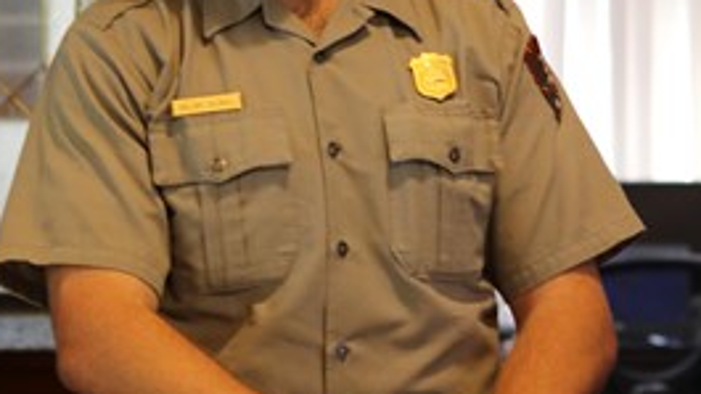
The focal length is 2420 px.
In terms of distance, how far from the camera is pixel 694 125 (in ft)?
32.9

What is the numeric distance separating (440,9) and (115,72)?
366 mm

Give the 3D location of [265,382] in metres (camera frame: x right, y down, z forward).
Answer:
(-0.08, 0.18, 2.39)

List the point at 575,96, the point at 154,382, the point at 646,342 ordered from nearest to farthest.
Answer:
the point at 154,382 < the point at 646,342 < the point at 575,96

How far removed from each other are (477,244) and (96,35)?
44 cm

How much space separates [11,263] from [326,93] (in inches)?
14.1

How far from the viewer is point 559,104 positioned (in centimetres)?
257

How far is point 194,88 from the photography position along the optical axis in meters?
2.41

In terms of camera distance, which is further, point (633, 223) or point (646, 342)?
point (646, 342)

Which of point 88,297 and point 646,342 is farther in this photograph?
point 646,342

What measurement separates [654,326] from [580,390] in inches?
149

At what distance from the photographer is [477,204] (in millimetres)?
2473

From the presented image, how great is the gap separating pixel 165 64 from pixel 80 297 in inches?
10.4

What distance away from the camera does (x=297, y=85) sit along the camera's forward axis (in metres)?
2.44

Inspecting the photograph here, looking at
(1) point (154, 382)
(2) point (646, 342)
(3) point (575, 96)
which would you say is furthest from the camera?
(3) point (575, 96)

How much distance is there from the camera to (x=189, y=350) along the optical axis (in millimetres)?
2260

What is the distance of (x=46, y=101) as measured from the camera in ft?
7.88

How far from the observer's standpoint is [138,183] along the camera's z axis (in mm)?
2356

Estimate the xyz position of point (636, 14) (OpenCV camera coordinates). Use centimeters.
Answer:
(119, -76, 1003)

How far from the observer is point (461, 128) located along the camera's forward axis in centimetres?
245

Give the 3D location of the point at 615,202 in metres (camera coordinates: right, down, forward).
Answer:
(0.27, 0.01, 2.50)

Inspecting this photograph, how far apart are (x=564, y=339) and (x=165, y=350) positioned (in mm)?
428

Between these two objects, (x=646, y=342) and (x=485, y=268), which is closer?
(x=485, y=268)
